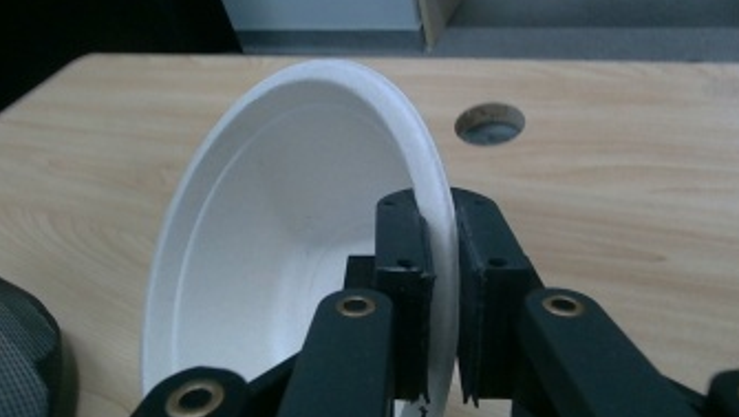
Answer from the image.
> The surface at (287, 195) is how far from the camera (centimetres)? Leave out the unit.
19.7
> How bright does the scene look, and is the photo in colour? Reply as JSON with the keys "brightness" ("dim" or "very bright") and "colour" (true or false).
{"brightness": "dim", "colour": true}
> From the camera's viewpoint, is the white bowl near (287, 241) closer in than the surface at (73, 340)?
Yes
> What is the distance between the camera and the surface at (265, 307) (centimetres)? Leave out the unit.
20.3
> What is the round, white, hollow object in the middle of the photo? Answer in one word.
Bowl
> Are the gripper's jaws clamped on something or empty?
Clamped on something
